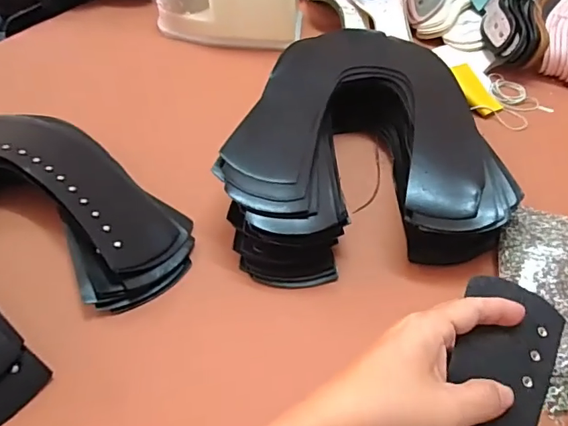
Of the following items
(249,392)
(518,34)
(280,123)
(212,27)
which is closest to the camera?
(249,392)

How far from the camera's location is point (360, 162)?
50.7 centimetres

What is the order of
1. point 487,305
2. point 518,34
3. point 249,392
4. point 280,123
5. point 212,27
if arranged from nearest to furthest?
point 487,305
point 249,392
point 280,123
point 518,34
point 212,27

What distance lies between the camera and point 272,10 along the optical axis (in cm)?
59.8

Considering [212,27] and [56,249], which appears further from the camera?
[212,27]

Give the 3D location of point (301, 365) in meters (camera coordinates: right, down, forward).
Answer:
(0.017, 0.121, 0.406)

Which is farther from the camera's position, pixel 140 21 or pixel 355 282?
pixel 140 21

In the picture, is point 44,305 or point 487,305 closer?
point 487,305

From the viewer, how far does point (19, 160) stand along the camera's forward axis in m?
0.460

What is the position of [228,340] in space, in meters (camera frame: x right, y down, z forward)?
(-0.042, 0.100, 0.411)

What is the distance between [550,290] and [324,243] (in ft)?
0.626

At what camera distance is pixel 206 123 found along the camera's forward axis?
68.6 centimetres

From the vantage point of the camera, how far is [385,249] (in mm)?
439

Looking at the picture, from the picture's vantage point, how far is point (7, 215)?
0.477 meters

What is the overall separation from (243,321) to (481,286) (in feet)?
0.643

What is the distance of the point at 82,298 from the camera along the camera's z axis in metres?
0.407

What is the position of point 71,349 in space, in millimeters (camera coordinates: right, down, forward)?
(-152, 96, 387)

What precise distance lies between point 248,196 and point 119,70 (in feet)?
1.216

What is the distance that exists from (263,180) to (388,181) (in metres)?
0.151

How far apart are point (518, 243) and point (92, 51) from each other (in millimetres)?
593

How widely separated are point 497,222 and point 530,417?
0.151 meters

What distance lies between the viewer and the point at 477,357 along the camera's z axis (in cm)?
29.1

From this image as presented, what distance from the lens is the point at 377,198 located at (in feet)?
1.553
